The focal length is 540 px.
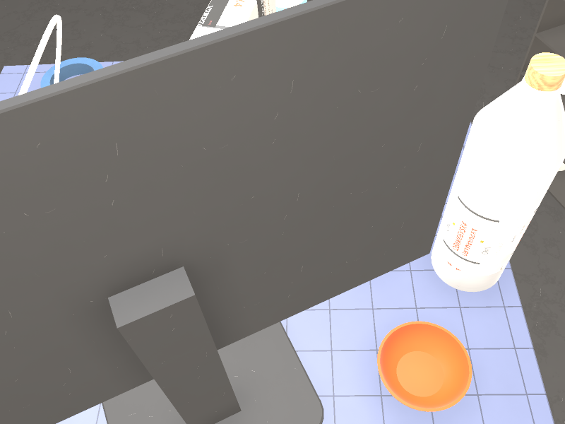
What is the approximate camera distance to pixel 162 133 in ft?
0.941

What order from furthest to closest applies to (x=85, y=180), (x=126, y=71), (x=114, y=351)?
(x=114, y=351) > (x=85, y=180) > (x=126, y=71)

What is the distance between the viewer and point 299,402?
58.8 cm

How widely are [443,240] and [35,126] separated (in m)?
0.495

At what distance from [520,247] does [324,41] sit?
1512 mm

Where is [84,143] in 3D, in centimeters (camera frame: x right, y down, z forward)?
(-9.9, -3.4, 26.9)

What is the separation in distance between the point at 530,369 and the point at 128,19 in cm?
230.8

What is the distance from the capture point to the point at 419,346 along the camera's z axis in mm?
621

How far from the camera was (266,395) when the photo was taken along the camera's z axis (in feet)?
1.952

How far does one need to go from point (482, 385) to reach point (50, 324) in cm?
45.8

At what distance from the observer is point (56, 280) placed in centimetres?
33.7

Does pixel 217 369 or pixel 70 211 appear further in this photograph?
pixel 217 369

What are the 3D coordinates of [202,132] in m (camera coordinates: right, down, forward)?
(-0.044, -0.044, 0.298)

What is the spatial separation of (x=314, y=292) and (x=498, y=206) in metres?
0.199

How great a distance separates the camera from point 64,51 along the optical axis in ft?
7.591

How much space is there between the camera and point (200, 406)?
20.67 inches

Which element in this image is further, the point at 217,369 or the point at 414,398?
the point at 414,398

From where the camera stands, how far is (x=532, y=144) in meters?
0.469

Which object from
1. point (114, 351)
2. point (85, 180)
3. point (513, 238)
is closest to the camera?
point (85, 180)

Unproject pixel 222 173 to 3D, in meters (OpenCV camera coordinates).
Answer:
(-0.037, -0.024, 0.330)

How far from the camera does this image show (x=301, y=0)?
2.660 feet

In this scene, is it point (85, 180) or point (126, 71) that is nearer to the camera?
point (126, 71)

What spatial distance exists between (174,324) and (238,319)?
0.341ft
